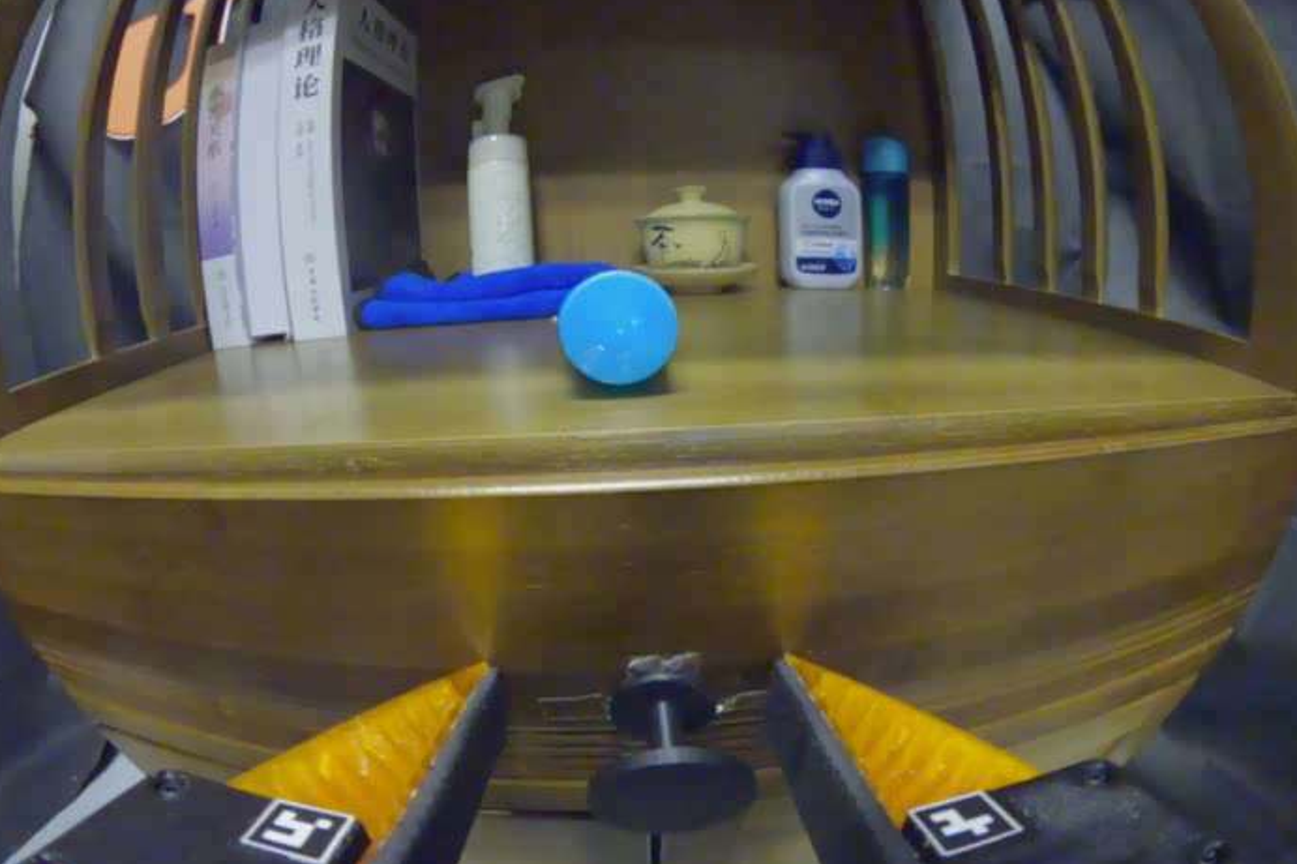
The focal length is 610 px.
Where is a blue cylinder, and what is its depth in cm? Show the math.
Pixel: (621, 325)
Edge pixels: (557, 327), (677, 327)
Size in the image = 677 - 557 = 120 px
Actual size ≈ 3.1 cm
Depth = focal length × actual size / size in the image = 610 × 3.1 / 120 = 15.8 cm
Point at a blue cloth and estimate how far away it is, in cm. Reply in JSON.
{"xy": [520, 291], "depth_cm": 31.9}
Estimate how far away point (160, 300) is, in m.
0.258
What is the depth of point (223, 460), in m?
0.122
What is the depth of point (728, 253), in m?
0.377
